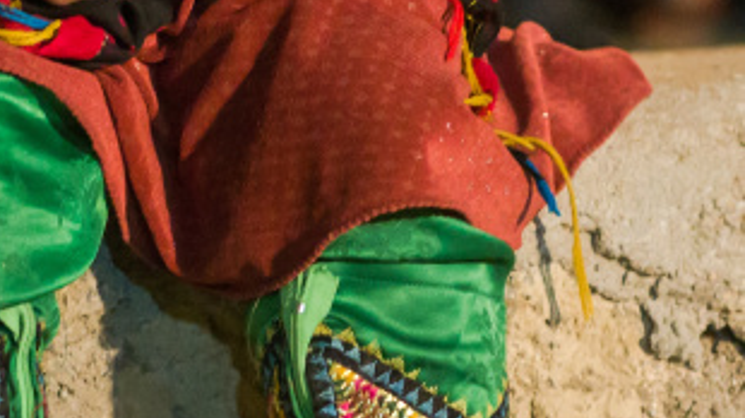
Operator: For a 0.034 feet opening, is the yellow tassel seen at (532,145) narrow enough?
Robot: no
